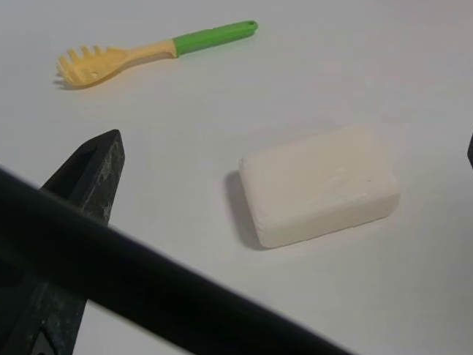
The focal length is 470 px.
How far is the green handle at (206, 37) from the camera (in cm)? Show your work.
Actual size: about 7.4 cm
Opposite edges: (175, 46), (257, 24)
Size in pixels = sqrt((257 - 175)^2 + (46 - 24)^2) = 85 px
Depth = focal length * actual size / size in pixels = 470 * 7.4 / 85 = 40.9 cm
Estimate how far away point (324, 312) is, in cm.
24.3
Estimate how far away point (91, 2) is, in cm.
50.3
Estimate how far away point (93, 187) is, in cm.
9.5
